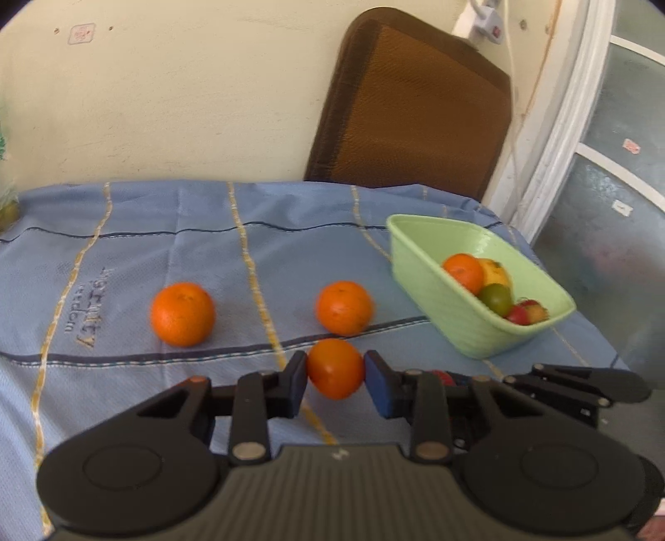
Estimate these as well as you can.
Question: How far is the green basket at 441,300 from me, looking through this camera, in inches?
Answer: Approximately 9 inches.

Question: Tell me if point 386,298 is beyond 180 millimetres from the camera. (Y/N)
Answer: Y

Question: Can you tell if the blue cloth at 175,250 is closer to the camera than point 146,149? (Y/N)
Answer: Y

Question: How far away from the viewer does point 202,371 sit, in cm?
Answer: The depth is 16 centimetres.

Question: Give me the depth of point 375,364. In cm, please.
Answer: Close to 13 centimetres.

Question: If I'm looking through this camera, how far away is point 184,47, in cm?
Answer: Roughly 23 centimetres.

